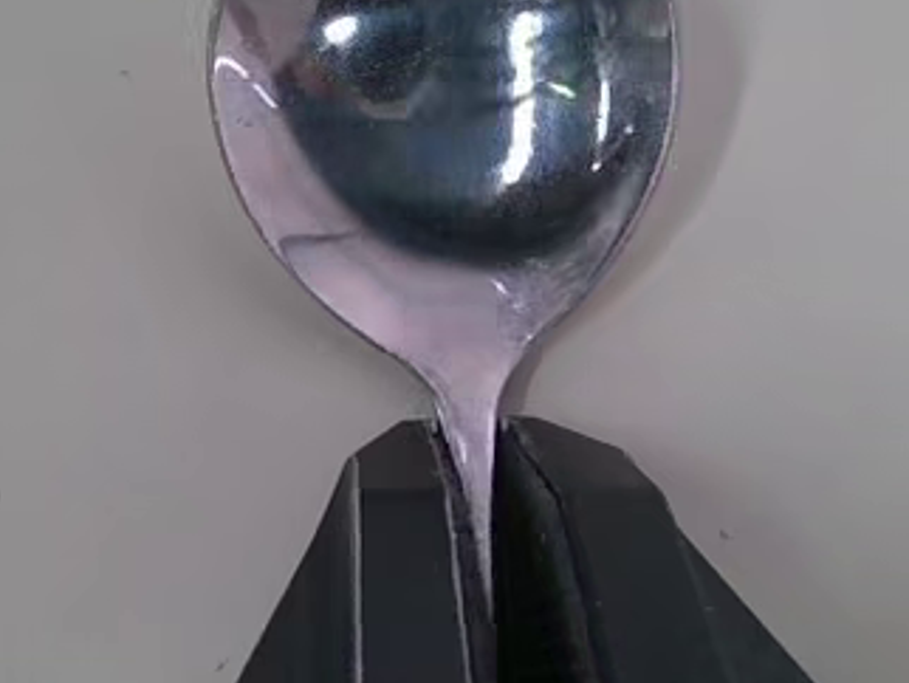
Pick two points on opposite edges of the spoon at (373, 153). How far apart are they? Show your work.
True size ≈ 4.0 cm
Opposite edges: (211, 89), (618, 250)
Apparent size = √((618 − 211)² + (250 − 89)²) = 438 px
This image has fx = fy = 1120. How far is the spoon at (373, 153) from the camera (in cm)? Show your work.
Depth = focal length × true size ÷ apparent size = 1120 × 4.0 ÷ 438 = 10.2 cm
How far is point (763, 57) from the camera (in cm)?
11.2
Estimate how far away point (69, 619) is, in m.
0.106
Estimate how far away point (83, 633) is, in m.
0.106
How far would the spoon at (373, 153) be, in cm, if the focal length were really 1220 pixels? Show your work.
Depth = focal length × true size ÷ apparent size = 1220 × 4.0 ÷ 438 = 11.1 cm
